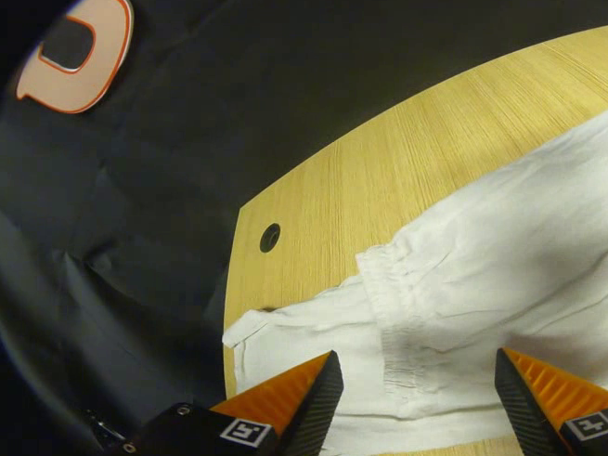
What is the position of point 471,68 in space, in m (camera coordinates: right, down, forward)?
(0.230, -0.287, 0.343)

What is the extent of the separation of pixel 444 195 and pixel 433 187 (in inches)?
0.79

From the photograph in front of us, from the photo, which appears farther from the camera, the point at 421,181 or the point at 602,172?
the point at 421,181

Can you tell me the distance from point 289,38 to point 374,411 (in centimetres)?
48.7

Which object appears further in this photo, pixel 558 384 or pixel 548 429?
pixel 558 384

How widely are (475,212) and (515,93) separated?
21.7cm

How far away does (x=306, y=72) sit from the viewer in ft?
1.213

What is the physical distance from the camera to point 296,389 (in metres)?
0.114

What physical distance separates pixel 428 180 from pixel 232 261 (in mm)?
433

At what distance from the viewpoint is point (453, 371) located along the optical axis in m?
0.169

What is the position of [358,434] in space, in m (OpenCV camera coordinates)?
(0.030, 0.223, 0.220)

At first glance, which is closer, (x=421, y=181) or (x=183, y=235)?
(x=421, y=181)

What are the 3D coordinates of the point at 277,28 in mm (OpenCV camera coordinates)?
(-64, -284, 305)

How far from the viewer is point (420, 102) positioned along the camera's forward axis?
1.271 ft

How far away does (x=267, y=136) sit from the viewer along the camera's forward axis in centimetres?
46.5

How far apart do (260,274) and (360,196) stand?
0.228 m

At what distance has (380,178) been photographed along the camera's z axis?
1.216ft

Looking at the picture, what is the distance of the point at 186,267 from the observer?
68.5cm

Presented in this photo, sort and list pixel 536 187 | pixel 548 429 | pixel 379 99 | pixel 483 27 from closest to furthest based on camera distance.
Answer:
pixel 548 429, pixel 536 187, pixel 483 27, pixel 379 99

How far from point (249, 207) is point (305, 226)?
0.770ft

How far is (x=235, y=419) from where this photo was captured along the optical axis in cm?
8.3

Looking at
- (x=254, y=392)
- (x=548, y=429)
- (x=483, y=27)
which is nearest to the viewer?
(x=548, y=429)

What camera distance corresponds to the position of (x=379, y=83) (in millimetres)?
386
